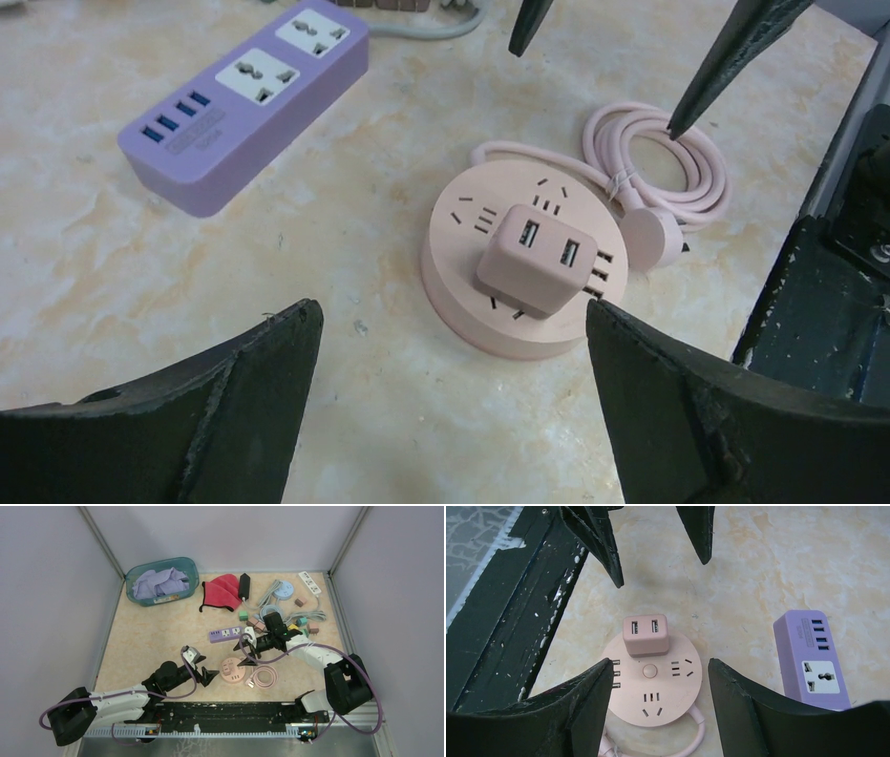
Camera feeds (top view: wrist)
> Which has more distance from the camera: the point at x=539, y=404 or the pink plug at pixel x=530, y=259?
The more distant is the point at x=539, y=404.
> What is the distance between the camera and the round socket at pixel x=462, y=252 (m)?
I'd say 0.225 meters.
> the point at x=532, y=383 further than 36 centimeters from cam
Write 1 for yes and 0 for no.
0
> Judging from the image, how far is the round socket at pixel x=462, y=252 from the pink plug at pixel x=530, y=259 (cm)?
Best guess: 5.4 centimeters.
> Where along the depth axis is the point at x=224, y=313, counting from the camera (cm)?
Close to 21.8 centimeters.
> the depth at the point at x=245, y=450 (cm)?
It's roughly 9.6 centimeters from the lens.
